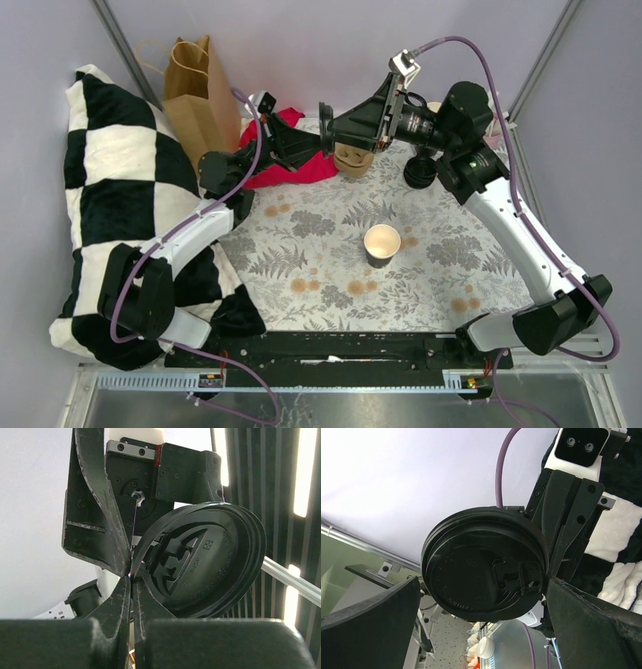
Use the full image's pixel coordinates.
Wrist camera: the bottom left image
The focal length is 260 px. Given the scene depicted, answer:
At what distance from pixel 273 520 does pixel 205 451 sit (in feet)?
8.831

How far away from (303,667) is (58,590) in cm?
90.7

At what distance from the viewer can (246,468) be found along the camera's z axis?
105.82 inches

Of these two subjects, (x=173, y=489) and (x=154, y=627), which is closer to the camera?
(x=154, y=627)

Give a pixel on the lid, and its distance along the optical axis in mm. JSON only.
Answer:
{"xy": [200, 560], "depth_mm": 171}

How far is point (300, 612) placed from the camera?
2.927 m

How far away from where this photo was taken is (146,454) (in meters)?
0.231

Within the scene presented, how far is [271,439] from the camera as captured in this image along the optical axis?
2.329 m

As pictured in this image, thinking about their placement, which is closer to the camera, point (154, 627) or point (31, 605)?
point (154, 627)

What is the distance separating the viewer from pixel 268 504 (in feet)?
8.733

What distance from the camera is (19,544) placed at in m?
0.719

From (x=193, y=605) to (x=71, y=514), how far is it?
112 millimetres

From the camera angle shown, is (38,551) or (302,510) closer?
(38,551)

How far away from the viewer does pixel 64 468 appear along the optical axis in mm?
683

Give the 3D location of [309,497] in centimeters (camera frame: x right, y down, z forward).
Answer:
(124.8, -42.9, 229.3)

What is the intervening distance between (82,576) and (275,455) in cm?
216.8

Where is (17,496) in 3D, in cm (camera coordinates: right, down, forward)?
(-38.3, -13.9, 65.9)

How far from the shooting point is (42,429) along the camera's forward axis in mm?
617
